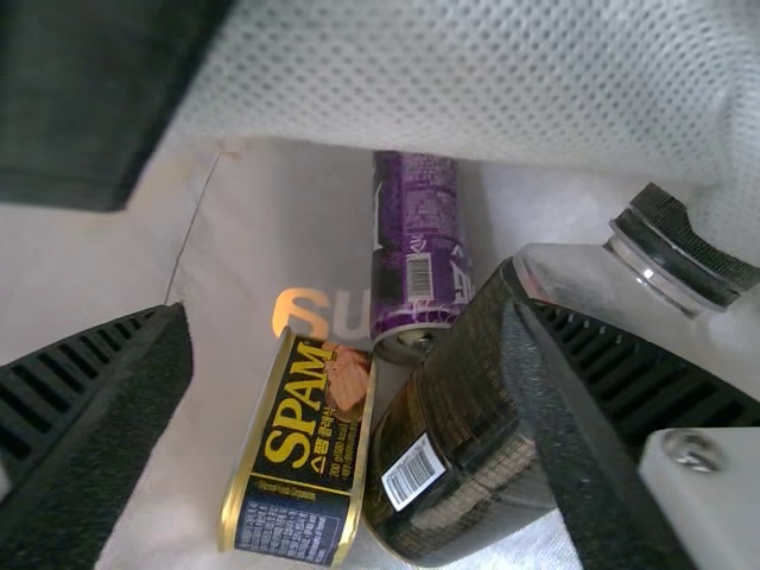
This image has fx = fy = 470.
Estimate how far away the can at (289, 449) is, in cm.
19.0
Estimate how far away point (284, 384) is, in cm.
20.8
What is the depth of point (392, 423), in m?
0.184
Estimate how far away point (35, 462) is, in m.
0.065
